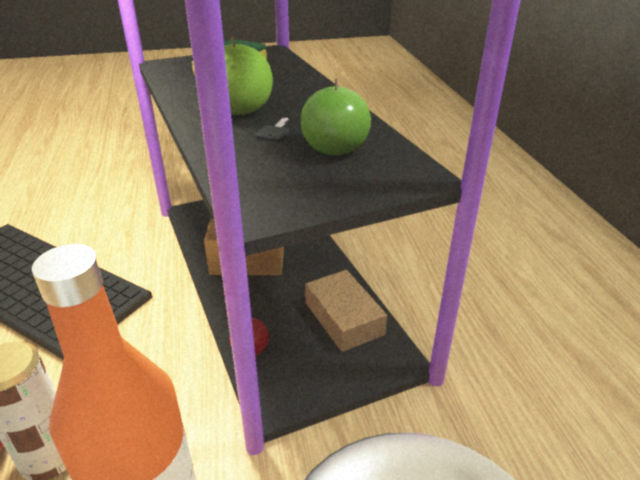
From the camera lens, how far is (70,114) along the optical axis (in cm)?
119.7

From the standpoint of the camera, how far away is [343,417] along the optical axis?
0.556 meters

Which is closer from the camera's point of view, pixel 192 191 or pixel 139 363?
pixel 139 363

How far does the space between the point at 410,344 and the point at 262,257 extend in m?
0.219

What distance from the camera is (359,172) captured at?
0.476 m

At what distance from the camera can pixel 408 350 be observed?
61.4 cm

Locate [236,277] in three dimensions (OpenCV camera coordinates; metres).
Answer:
(-0.060, 0.027, 0.394)

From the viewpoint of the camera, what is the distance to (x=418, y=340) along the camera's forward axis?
643 millimetres

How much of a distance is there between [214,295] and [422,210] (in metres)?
0.340

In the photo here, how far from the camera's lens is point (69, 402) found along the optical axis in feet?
1.008

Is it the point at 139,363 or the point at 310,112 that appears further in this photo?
the point at 310,112

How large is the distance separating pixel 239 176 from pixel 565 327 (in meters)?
0.445

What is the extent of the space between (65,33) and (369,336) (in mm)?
1359

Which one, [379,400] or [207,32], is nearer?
[207,32]

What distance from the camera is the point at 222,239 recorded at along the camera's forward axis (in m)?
0.375

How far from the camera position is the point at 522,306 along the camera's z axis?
27.22 inches

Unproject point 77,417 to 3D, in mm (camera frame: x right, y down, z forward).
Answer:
(-137, 100, 307)
